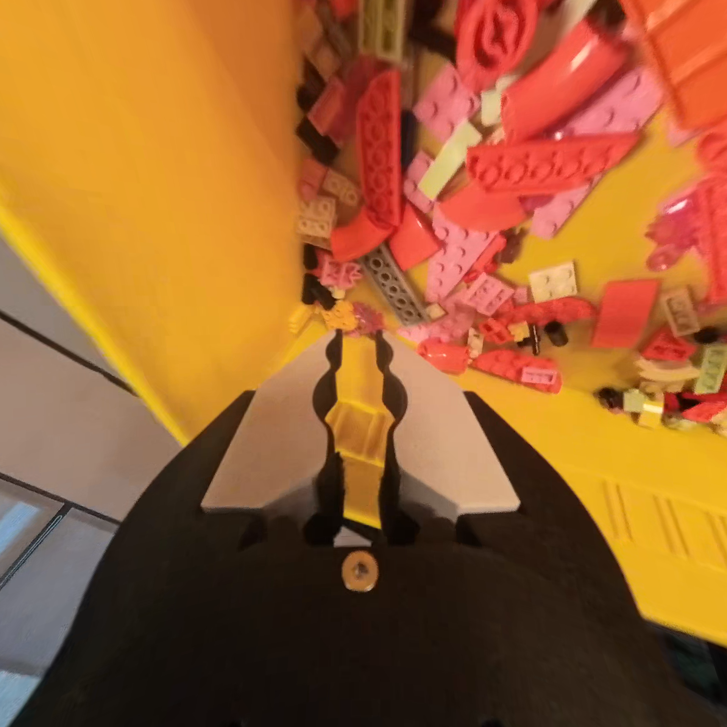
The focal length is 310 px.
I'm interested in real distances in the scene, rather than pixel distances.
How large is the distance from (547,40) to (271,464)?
13.2 cm

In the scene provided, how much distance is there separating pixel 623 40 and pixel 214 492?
5.86 inches

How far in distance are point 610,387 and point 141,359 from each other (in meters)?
0.214

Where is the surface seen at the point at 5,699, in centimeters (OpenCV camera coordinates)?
(-175.6, 165.2, 149.8)

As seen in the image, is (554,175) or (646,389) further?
(646,389)

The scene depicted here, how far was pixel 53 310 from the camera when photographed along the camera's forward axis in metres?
0.282

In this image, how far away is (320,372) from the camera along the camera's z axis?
0.104 m

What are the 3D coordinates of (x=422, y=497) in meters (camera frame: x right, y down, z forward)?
(0.013, 0.030, 0.068)

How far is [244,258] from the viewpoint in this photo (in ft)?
0.377

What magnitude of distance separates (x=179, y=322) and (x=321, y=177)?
0.263 feet

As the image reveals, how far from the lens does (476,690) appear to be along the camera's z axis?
1.54 inches

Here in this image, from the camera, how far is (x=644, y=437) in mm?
162

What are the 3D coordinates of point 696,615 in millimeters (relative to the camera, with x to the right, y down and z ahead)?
(131, 99, 120)

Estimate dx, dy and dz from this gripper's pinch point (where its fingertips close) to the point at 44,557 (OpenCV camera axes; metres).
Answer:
(-1.788, 1.104, 1.559)

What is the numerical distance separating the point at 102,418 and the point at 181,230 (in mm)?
2645

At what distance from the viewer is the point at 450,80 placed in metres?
0.095

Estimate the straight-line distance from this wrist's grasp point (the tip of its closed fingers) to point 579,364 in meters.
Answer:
0.117

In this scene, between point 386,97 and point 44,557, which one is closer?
point 386,97

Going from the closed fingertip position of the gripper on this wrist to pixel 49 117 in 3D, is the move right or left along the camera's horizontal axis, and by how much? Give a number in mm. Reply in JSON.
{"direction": "left", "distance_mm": 55}

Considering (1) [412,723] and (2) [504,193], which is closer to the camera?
(1) [412,723]

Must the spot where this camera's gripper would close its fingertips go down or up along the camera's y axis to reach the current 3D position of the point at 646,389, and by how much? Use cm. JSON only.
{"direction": "down", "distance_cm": 2.9}

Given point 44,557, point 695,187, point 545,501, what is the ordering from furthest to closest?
point 44,557, point 695,187, point 545,501

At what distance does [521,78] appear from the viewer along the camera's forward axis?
85mm

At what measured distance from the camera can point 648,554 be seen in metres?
0.131

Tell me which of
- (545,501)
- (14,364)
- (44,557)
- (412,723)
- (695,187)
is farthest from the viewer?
(14,364)

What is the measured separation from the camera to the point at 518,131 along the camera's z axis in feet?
0.305

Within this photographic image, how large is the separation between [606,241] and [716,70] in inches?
1.94
